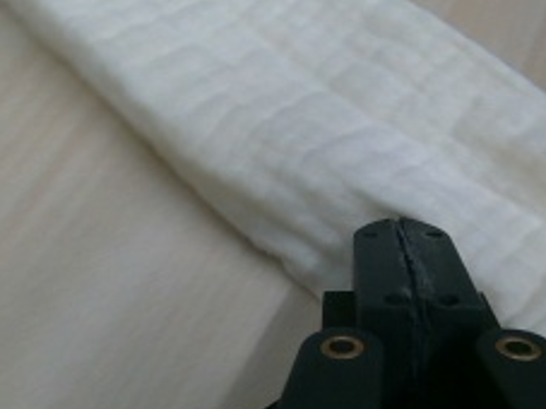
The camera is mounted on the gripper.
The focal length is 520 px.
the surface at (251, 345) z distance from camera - 0.110m
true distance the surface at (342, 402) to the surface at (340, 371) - 0.006m
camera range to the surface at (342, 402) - 0.061m
